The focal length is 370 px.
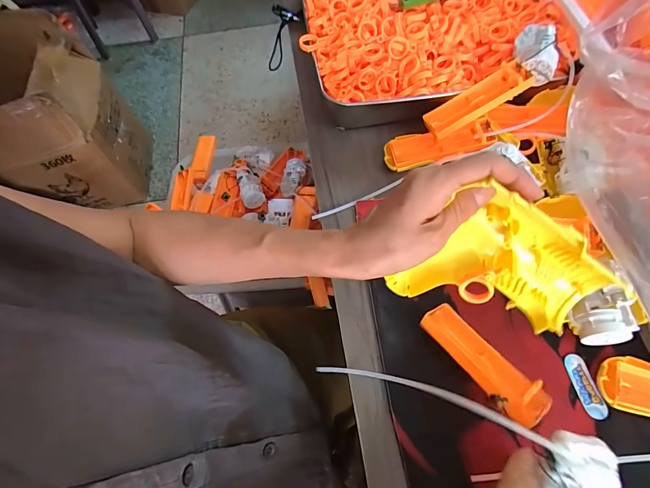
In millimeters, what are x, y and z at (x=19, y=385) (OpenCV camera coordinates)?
(-144, 67, 172)

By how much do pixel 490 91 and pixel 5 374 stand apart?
0.45 metres

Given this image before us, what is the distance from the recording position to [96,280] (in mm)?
253

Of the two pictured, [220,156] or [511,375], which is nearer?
[511,375]

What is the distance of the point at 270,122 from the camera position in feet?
4.61

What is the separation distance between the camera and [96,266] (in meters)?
0.25

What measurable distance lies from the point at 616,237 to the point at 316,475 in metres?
0.35

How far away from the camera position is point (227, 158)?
0.70 metres

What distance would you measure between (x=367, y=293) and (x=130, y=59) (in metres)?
1.64

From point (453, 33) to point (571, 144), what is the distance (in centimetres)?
18.2

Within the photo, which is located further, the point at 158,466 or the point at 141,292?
the point at 141,292

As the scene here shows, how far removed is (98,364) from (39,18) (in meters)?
1.18

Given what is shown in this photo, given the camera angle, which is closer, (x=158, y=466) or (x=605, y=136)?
(x=158, y=466)

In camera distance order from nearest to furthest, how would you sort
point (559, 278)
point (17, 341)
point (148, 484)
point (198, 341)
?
point (17, 341) < point (148, 484) < point (559, 278) < point (198, 341)

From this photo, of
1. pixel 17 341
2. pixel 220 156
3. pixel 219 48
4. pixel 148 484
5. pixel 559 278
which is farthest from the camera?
pixel 219 48

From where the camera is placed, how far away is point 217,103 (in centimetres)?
140.7

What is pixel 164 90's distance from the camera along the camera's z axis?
1.47m

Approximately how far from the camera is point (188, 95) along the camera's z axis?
1.45 m

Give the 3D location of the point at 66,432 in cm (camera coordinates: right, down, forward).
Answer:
(-13.1, 9.5, 18.4)

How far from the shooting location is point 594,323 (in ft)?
0.98

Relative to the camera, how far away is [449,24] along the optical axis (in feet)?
1.38

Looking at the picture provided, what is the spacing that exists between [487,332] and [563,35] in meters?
0.34

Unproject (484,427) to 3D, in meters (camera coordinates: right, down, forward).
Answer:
(0.128, 0.147, 0.294)
